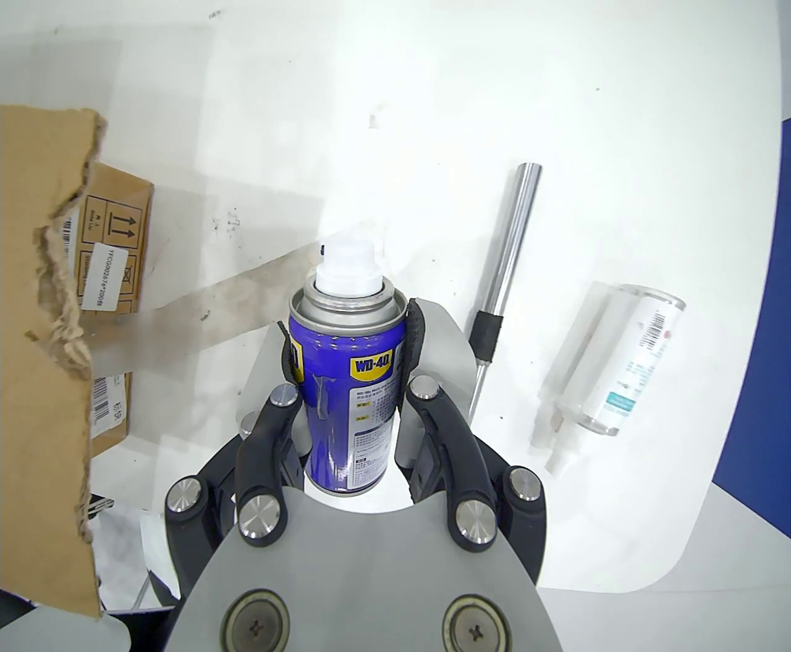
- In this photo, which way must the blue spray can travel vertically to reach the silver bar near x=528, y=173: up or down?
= up
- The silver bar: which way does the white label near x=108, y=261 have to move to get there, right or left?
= right
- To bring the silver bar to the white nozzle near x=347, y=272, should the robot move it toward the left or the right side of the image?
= left
